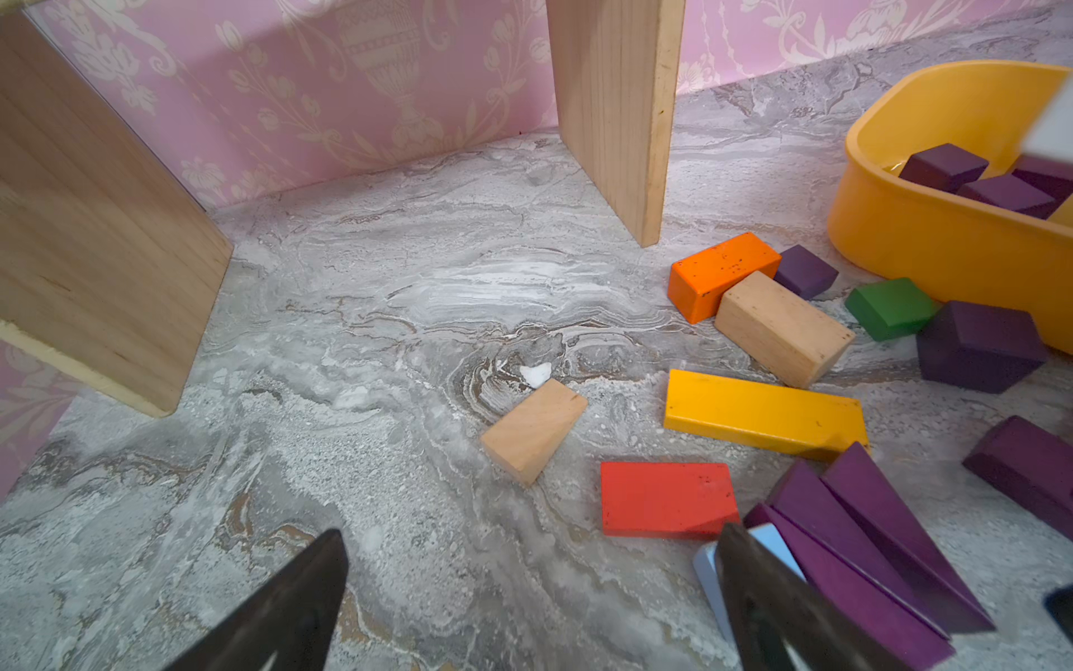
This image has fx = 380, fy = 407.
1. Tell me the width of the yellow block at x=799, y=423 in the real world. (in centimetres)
Best guess: 3.1 cm.
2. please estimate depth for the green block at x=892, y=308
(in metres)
Roughly 0.214 m.
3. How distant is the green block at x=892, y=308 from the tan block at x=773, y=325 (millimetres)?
I'd say 75 mm.
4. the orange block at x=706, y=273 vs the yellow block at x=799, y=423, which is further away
The orange block sits farther back.
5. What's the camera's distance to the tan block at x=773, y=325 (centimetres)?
It's about 20.4 cm away.
